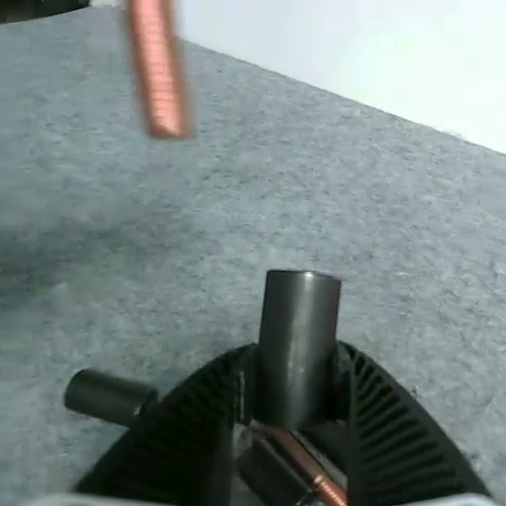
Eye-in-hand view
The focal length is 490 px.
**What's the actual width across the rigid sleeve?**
Somewhere near 0.8 inches.

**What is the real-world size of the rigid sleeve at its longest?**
Somewhere around 1.5 inches.

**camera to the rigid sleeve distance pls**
4.8 inches or so.

